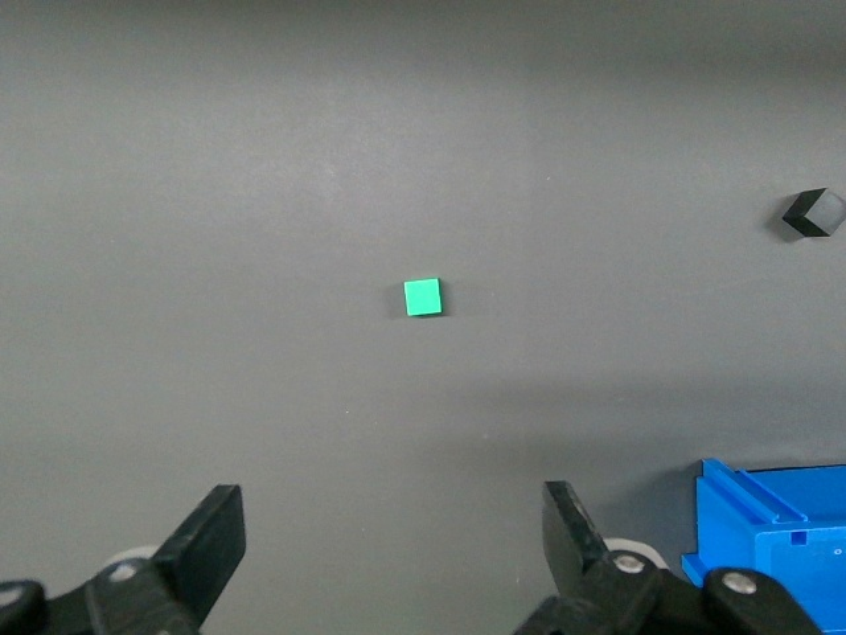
How wide must the gripper open to fit around the green cube?
It measures about 3.5 cm.
the depth at the green cube?
Roughly 54.1 cm from the viewpoint.
